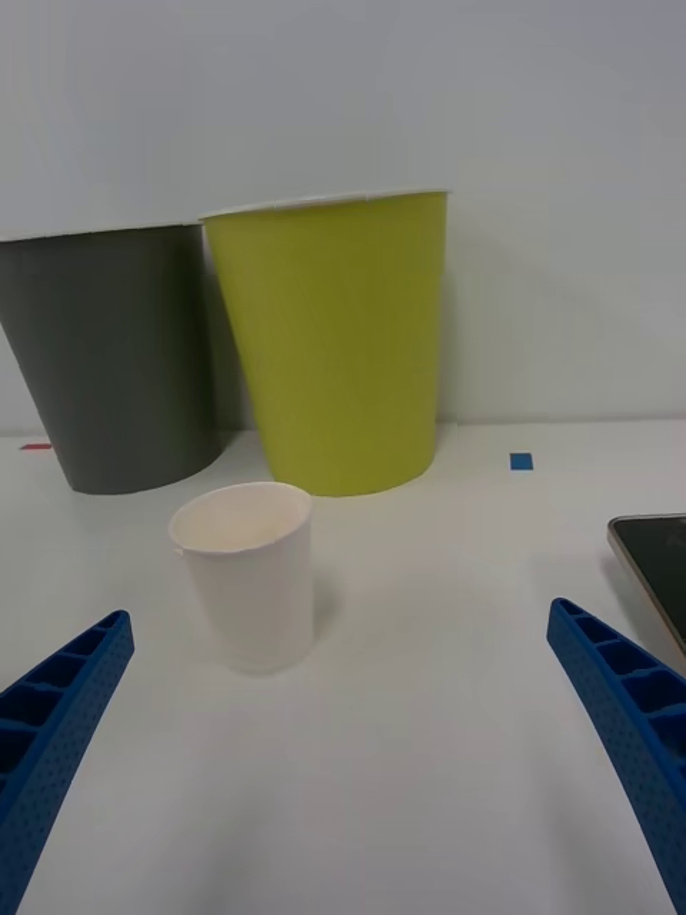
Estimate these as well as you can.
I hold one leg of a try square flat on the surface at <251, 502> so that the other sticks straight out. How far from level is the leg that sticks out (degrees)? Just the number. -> 18
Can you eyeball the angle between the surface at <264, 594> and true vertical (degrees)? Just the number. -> 9
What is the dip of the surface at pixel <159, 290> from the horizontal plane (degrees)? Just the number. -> 80
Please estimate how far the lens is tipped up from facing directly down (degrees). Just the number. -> 68
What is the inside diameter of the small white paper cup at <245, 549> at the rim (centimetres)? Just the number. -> 6.4
